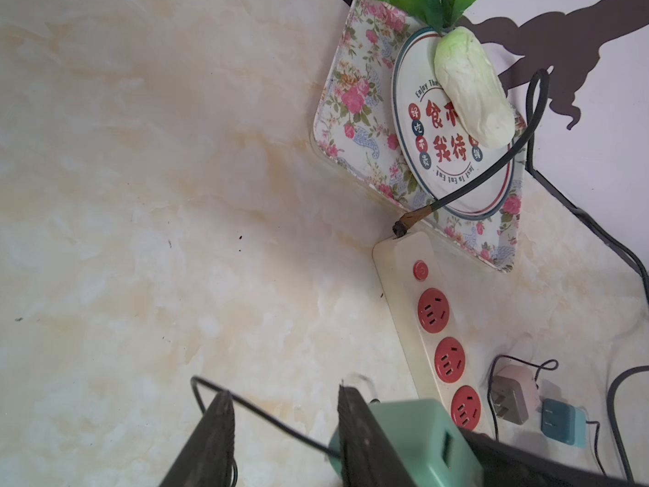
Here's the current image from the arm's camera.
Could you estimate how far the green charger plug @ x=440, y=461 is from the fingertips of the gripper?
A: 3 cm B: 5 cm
B: 5 cm

